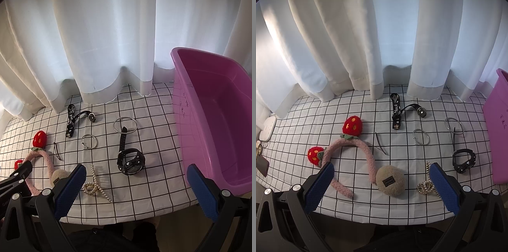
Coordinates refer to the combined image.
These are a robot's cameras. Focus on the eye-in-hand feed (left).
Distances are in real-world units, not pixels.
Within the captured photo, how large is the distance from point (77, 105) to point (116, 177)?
0.294m

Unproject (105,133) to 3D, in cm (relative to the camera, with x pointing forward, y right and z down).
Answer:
(37.3, -5.9, 2.4)

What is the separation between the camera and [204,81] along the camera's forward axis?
0.340 metres

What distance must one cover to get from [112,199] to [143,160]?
130mm

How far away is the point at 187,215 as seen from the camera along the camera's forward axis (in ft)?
2.422

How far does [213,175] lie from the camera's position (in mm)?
116

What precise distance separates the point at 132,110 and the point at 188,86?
0.230m

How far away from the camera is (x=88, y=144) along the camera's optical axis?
0.361 m

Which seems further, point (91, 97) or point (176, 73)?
point (91, 97)

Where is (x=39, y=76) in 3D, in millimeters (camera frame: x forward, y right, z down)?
(289, -256, -148)

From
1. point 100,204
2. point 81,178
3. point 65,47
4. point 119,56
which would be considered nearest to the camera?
point 81,178

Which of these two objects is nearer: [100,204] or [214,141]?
[100,204]

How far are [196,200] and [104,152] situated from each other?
0.285 metres

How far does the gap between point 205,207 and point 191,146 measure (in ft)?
0.580

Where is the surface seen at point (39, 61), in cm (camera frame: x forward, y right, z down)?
(26.5, -25.2, -18.8)

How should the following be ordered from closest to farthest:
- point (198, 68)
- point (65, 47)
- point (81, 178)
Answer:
point (81, 178) → point (65, 47) → point (198, 68)

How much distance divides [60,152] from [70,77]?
0.857 feet

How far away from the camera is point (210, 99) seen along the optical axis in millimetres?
391

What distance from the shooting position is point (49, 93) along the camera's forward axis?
35.3 centimetres

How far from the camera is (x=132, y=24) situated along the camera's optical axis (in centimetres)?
24.2

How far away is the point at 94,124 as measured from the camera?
1.296 feet

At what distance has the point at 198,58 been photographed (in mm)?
277

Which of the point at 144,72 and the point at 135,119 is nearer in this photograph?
the point at 144,72
